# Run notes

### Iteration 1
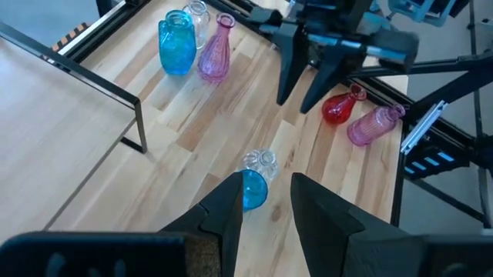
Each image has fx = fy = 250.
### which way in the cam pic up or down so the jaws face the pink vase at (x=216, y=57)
Shift up, then it points at the pink vase at (x=216, y=57).


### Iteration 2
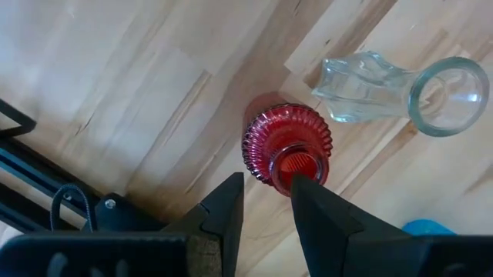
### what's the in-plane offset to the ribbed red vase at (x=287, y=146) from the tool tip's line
Correction is 10 mm right and 10 mm up.


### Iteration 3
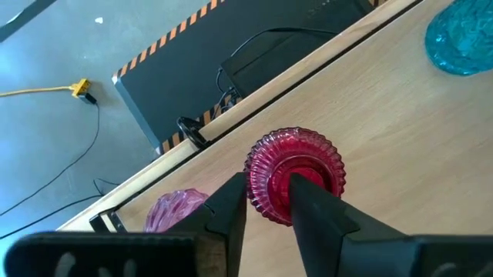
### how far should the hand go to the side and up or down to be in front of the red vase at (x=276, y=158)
About 2 mm right and 10 mm up.


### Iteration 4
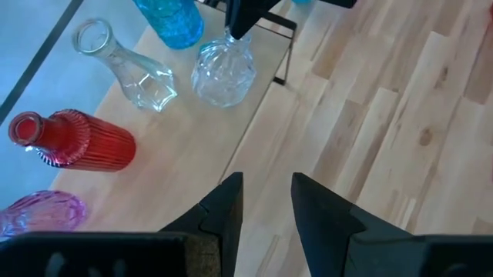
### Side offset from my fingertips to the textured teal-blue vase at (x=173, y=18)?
Roughly 97 mm left for the textured teal-blue vase at (x=173, y=18).

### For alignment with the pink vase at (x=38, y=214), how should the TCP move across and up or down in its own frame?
Correction is 224 mm left and 101 mm down.


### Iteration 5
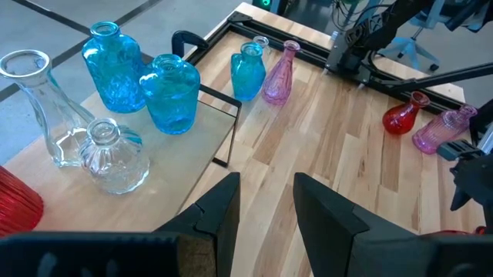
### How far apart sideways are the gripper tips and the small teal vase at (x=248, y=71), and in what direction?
It's 11 mm left.

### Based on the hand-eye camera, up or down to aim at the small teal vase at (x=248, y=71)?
I'd say up.

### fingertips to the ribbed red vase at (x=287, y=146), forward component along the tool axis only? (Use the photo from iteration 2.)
The ribbed red vase at (x=287, y=146): 21 mm.


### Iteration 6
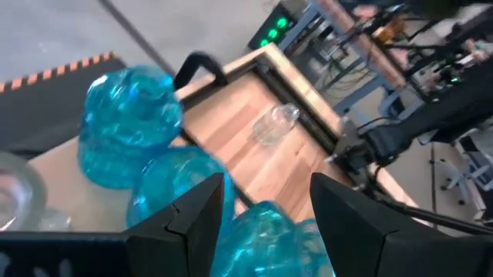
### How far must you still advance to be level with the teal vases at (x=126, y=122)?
I'd say 53 mm.

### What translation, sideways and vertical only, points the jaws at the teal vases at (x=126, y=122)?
Move 86 mm left and 13 mm up.

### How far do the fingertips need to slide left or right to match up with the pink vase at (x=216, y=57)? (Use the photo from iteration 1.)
Close to 77 mm left.

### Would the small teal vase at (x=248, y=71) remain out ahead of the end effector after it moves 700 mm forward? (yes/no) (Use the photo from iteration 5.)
No.

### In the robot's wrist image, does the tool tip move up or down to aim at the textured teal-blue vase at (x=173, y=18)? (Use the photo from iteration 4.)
In the picture, up.

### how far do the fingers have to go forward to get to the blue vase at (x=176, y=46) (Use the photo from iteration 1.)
388 mm ahead.

